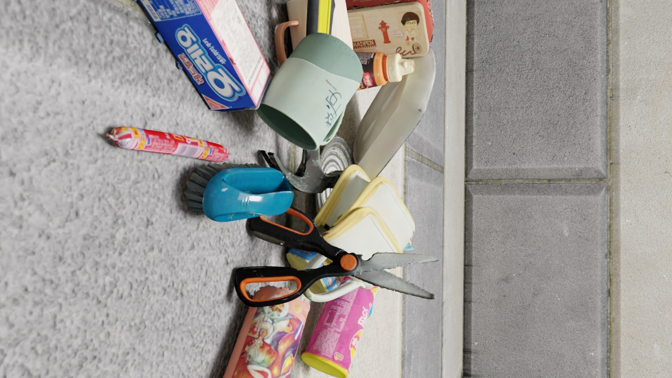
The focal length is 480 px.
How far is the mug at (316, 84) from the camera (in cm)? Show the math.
Opposite edges: (340, 39), (288, 141)
Physical size: about 12.8 cm
Apparent size = sqrt((340 - 288)^2 + (141 - 39)^2) = 114 px
Distance from the camera = focal length * physical size / apparent size = 480 * 12.8 / 114 = 53.9 cm
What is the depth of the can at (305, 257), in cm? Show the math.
Opposite edges: (290, 248), (334, 289)
Physical size: about 8.4 cm
Apparent size = sqrt((334 - 290)^2 + (289 - 248)^2) = 60 px
Distance from the camera = focal length * physical size / apparent size = 480 * 8.4 / 60 = 67.2 cm
